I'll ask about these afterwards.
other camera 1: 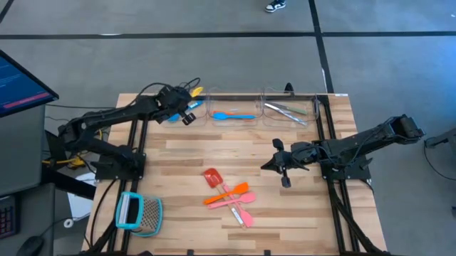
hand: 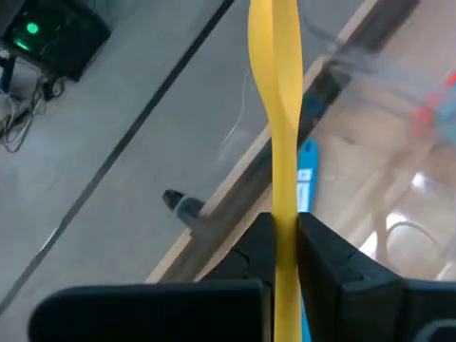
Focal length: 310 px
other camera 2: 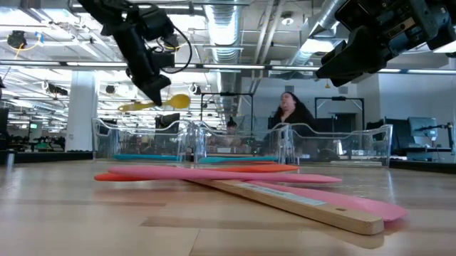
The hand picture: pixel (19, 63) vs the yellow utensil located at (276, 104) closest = the yellow utensil located at (276, 104)
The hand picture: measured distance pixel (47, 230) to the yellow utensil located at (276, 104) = 2.37m
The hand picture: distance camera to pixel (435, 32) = 0.25m
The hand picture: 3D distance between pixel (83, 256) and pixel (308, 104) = 1.88m
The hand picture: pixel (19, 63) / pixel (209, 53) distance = 2.30m
